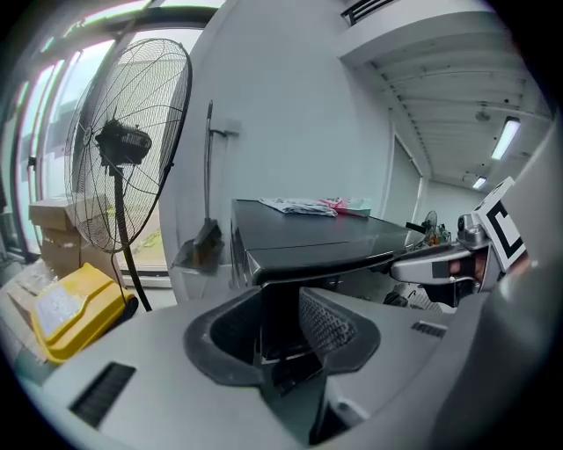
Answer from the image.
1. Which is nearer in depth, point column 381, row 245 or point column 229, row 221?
point column 381, row 245
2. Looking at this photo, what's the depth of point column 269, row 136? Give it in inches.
roughly 30.0in
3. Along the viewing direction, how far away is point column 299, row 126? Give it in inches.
roughly 32.6in
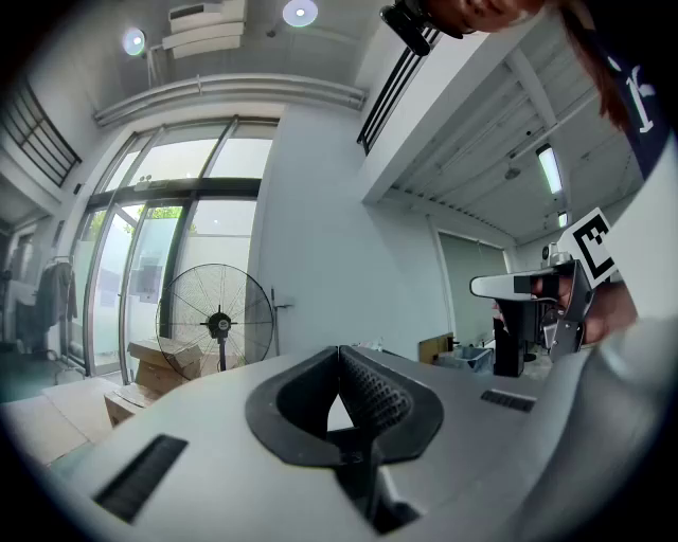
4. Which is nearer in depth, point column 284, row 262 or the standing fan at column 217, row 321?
the standing fan at column 217, row 321
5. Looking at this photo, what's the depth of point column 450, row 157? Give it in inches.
roughly 60.9in
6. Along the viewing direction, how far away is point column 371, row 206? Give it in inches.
roughly 80.7in
